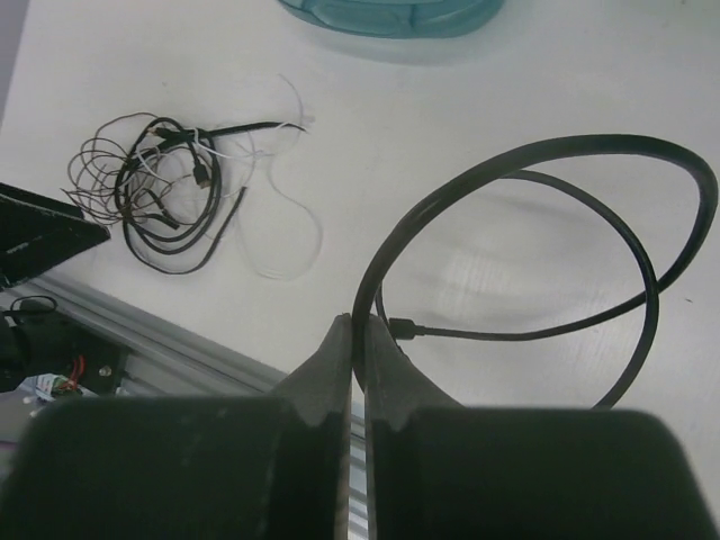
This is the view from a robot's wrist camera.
Depth reading at point (x=218, y=318)? Answer: It's 0.494 metres away.
Which is closer to where the photo was taken from, point (x=113, y=428) or point (x=608, y=402)? Answer: Should be point (x=113, y=428).
From where this photo was taken, how far away is point (x=343, y=36)? Answer: Roughly 0.462 metres.
Let me know the depth of point (x=422, y=43). Answer: Depth: 0.432 metres.
What distance is there between point (x=498, y=29) and point (x=93, y=153)? Answer: approx 0.512 metres
